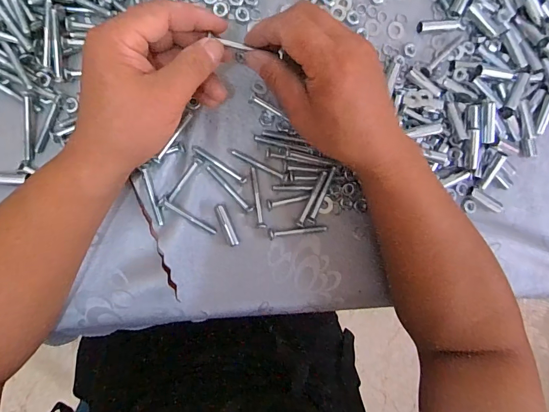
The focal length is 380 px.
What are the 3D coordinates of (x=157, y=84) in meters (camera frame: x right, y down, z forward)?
(-0.076, -0.079, 0.246)

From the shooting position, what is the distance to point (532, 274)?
0.398 meters

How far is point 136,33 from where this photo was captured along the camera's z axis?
0.241 meters

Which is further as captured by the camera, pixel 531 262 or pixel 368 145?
pixel 531 262

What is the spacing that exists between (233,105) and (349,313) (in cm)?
96.6

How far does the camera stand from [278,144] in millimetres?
343

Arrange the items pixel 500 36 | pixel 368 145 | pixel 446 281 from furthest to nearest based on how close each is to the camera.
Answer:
pixel 500 36
pixel 446 281
pixel 368 145

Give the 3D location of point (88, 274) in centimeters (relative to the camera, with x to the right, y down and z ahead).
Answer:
(-16.2, 6.0, 33.1)

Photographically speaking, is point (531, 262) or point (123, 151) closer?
point (123, 151)

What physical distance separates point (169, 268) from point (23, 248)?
11.3 cm

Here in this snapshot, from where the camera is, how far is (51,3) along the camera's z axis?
300 millimetres

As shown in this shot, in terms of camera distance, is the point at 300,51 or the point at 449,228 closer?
the point at 300,51

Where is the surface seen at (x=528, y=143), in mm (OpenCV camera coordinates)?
(261, -64, 381)

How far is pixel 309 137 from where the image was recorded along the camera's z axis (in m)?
0.286

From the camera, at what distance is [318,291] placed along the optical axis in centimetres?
36.4

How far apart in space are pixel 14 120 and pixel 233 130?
0.596 ft

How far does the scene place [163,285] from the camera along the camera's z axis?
336 millimetres

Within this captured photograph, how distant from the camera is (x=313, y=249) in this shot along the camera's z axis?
36.0cm

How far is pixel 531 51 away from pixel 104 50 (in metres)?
0.393

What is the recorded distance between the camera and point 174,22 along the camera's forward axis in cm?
25.2

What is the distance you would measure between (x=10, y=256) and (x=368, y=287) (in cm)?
29.8

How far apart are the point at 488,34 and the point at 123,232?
1.302 feet

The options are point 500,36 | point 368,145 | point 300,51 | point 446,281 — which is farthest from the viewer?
point 500,36
